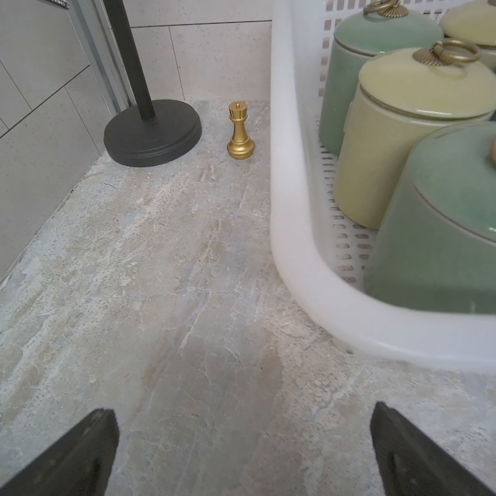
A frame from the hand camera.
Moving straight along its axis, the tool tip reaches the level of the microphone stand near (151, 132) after 268 mm.
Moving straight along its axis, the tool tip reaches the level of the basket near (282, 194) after 34 mm.
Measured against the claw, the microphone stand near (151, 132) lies left.
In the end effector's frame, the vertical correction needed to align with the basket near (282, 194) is 63 mm up.
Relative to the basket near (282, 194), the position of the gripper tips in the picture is lower.
